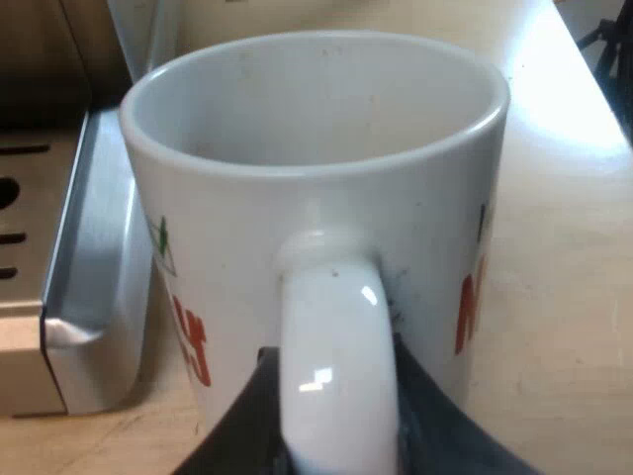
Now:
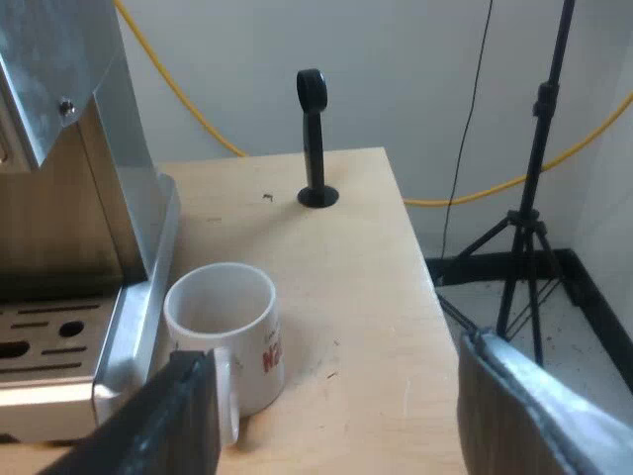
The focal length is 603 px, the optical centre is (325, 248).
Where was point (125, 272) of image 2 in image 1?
[93, 83]
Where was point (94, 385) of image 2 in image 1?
[44, 319]
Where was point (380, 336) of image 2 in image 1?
[549, 212]
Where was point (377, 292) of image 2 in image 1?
[530, 131]
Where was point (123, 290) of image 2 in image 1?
[91, 118]
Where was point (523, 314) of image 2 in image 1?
hidden
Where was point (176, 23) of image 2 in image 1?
out of view
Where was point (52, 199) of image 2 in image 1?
out of view
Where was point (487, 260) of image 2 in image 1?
hidden
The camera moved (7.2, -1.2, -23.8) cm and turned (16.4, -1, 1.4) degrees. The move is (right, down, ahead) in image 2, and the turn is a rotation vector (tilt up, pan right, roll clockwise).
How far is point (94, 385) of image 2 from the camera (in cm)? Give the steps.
Same point in image 1: (44, 319)
Lens distortion: small
Without the rotation = (44, 319) rotated by (-16.4, 1, -1.4) degrees = (39, 511)
Shift in y = 511 - 385 = 126 px
Pixels from centre = 511 - 248 = 263 px
Depth = (focal length · move down - pixels from centre · move ahead) / shift = (603 · (-1.2) - 263 · (-23.8)) / 126 = (-723.6 - (-6259.4)) / 126 = 5535.8 / 126 = 43.9 cm
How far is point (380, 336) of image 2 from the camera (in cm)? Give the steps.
Same point in image 1: (549, 212)
Lens distortion: small
Without the rotation = (549, 212) rotated by (-16.4, 1, -1.4) degrees = (568, 382)
Shift in x = 568 - 380 = 188 px
Pixels from centre = 568 - 325 = 243 px
Depth = (focal length · move right - pixels from centre · move ahead) / shift = (603 · 7.2 - 243 · (-23.8)) / 188 = (4341.6 - (-5783.4)) / 188 = 10125 / 188 = 53.9 cm
